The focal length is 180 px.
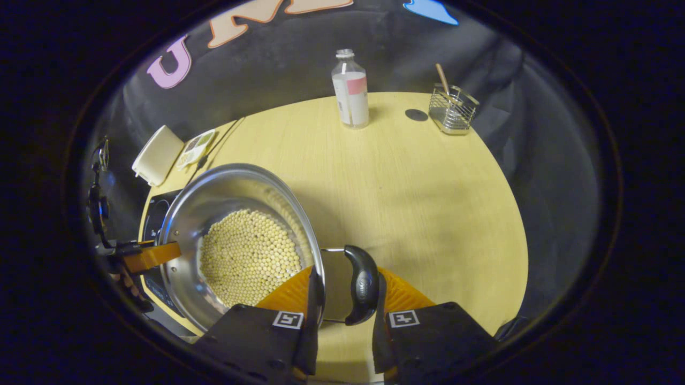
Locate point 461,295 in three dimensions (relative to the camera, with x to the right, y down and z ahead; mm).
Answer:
(166, 159, 161)

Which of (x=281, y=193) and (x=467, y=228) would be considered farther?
(x=467, y=228)

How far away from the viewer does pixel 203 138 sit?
40.7 cm

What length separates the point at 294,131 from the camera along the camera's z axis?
364 mm

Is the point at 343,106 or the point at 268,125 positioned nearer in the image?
the point at 343,106

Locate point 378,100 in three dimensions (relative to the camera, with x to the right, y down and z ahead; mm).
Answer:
(95, -296, 391)

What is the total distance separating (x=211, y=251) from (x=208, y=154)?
353mm

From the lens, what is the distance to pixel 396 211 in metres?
0.24

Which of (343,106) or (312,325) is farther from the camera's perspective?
(343,106)

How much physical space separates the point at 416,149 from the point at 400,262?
0.749 ft

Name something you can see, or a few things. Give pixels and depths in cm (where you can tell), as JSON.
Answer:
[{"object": "wire basket", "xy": [452, 109]}, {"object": "bottle", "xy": [351, 91], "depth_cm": 25.0}]

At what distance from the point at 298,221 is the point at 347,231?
9.5cm

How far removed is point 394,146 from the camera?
30.2cm

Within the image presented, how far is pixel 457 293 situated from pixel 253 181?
0.32 m

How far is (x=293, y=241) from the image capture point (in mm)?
201

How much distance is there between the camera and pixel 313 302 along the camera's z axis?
0.09 meters

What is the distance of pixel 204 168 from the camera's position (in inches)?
14.07

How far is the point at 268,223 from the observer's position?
21.7 centimetres
